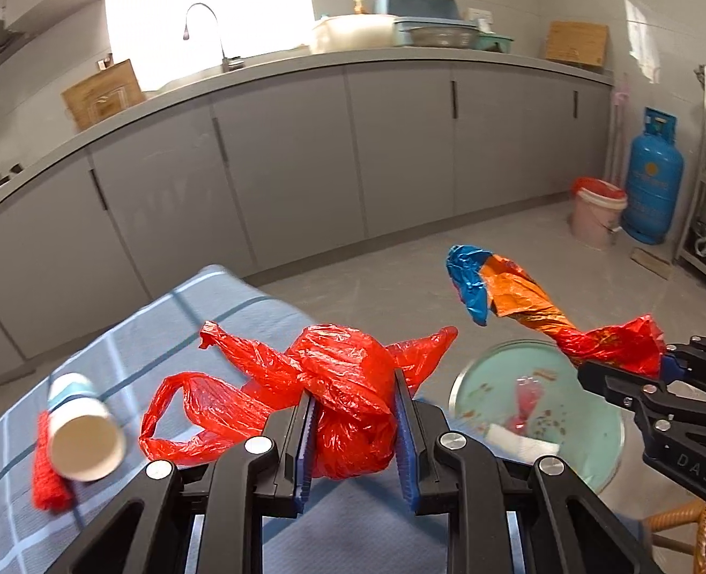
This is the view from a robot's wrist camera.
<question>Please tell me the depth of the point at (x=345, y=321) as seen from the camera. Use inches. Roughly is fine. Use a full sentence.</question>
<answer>The point at (x=345, y=321) appears at a camera distance of 41 inches.</answer>
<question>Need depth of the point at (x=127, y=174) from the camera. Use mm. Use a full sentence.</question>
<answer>The distance between the lens and the point at (x=127, y=174) is 808 millimeters.</answer>
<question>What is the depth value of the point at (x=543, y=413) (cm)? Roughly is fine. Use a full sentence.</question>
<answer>The depth of the point at (x=543, y=413) is 41 centimeters.</answer>
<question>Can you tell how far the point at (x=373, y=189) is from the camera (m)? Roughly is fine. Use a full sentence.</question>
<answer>In this image, the depth of the point at (x=373, y=189) is roughly 1.15 meters.</answer>
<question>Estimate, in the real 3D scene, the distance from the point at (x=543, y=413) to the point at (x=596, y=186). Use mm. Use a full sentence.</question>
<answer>From the point at (x=543, y=413) to the point at (x=596, y=186) it is 1238 millimeters.</answer>
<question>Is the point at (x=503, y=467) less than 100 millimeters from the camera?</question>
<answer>yes</answer>
